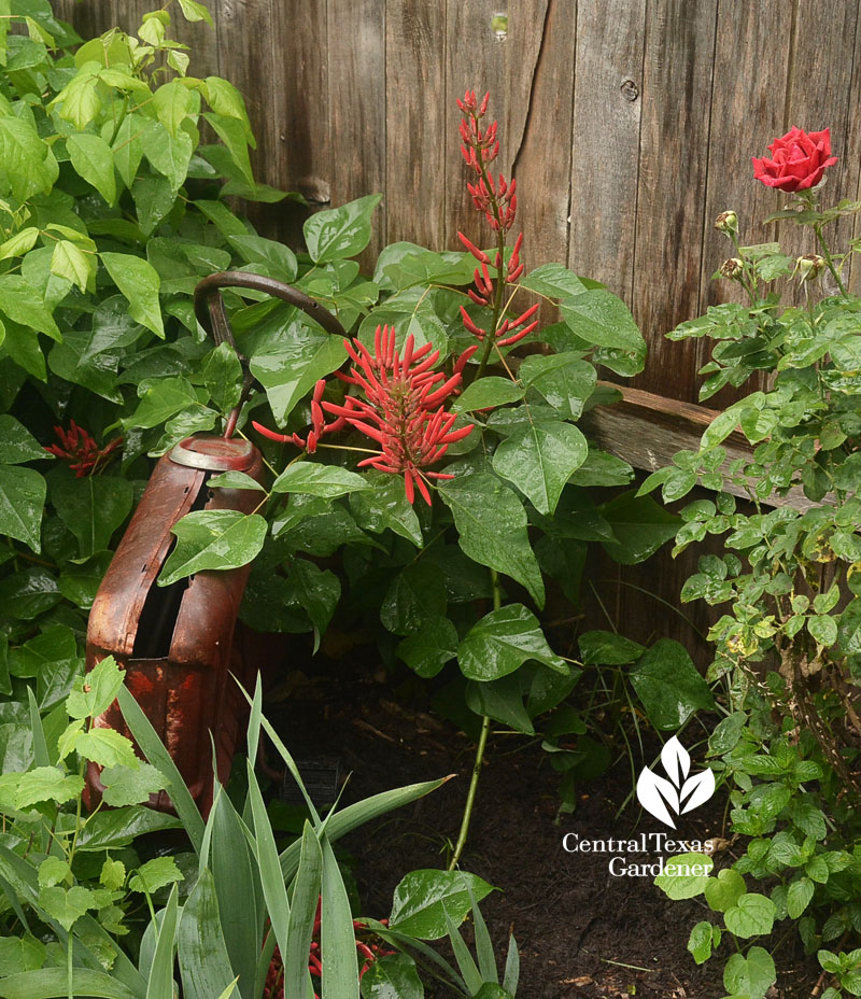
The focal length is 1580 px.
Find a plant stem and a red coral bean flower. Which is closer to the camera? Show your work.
Plant stem: pixel (479, 754), depth ≈ 140.6 cm
Red coral bean flower: pixel (401, 406), depth ≈ 116.5 cm
Depths: 116.5 < 140.6
Closer to the camera: red coral bean flower
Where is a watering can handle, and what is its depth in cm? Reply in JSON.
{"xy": [221, 322], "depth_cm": 142.3}
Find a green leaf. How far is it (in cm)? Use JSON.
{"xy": [494, 529], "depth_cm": 128.7}
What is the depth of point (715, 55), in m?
1.384
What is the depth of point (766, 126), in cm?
136.6
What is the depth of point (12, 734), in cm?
128.8
